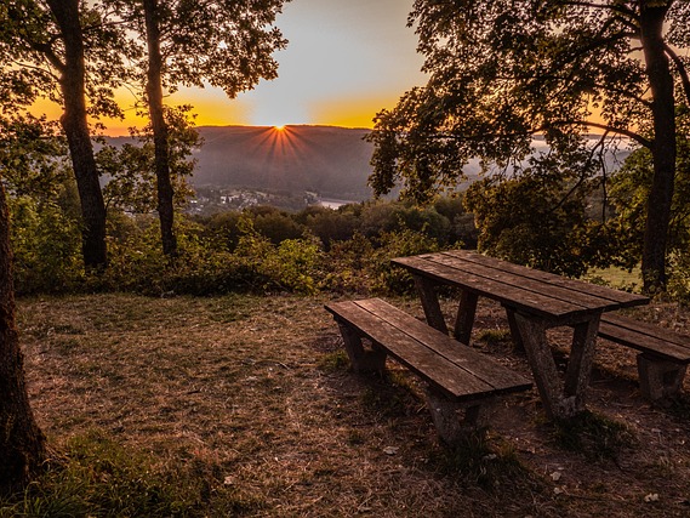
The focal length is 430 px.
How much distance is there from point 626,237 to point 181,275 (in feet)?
42.2

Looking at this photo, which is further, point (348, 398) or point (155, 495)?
point (348, 398)

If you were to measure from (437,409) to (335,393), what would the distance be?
1.34 meters

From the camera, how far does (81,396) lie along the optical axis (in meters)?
4.34

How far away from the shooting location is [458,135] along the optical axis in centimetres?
992

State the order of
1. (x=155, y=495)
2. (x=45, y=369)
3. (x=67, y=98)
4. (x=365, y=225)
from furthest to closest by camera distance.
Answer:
1. (x=365, y=225)
2. (x=67, y=98)
3. (x=45, y=369)
4. (x=155, y=495)

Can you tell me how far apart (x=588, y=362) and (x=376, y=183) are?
7528 mm

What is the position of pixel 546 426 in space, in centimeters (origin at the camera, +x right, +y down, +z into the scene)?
(174, 145, 369)

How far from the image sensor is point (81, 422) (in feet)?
12.4

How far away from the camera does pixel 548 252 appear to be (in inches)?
428

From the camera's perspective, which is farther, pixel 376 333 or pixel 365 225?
pixel 365 225

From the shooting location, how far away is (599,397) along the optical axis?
13.9 feet

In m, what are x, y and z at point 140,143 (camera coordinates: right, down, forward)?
(-6.14, -3.46, 13.14)

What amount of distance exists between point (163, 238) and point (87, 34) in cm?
573

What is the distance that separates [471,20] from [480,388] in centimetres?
907

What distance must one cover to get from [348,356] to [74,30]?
11.0 m

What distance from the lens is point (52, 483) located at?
2502 mm

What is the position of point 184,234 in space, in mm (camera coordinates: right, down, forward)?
(-4780, -727, 13066)

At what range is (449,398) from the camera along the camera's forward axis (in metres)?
3.05

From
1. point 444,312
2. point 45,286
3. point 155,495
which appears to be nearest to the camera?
point 155,495

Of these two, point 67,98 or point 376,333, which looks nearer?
point 376,333

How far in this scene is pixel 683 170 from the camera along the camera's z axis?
41.6 feet

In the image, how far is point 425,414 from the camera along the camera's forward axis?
3.90m
